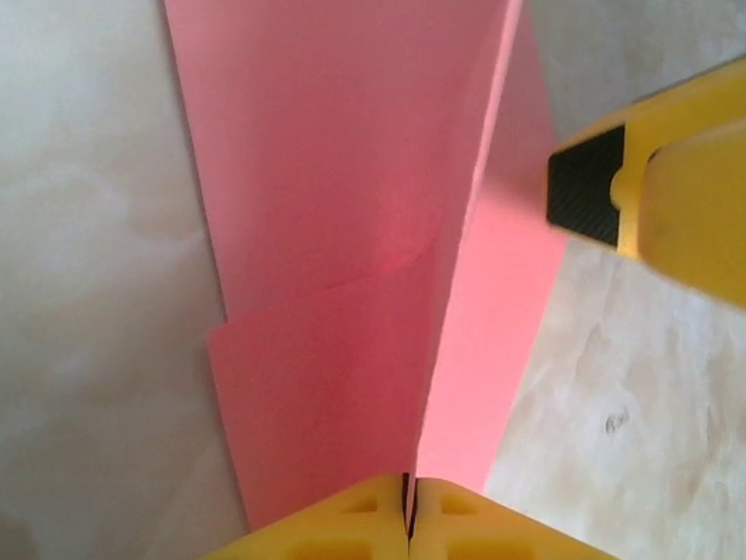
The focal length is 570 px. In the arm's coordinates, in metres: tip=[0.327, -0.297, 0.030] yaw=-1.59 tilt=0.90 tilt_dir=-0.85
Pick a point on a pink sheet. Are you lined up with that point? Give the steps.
Pink sheet: at (344, 83)
Spot straight below the gripper: (357, 493)
Offset right in the picture: about -0.006 m
Offset up in the picture: about 0.076 m
Picture right, in the arm's axes = (cos(yaw), sin(yaw)) = (cos(-1.59), sin(-1.59)) = (-0.019, -1.000)
Picture up, in the arm's axes = (-sin(yaw), cos(yaw)) = (1.000, -0.019)
Move = offset right * picture right + offset up * picture up = -0.006 * (-0.019, -1.000) + 0.076 * (1.000, -0.019) = (0.076, 0.005) m
Goal = tip + move = (0.327, -0.297) + (0.076, 0.005) = (0.403, -0.292) m
Length of the move = sqrt(0.076^2 + 0.005^2) = 0.076 m
Lined up (within 0.02 m)? 0.076 >= 0.02, so no
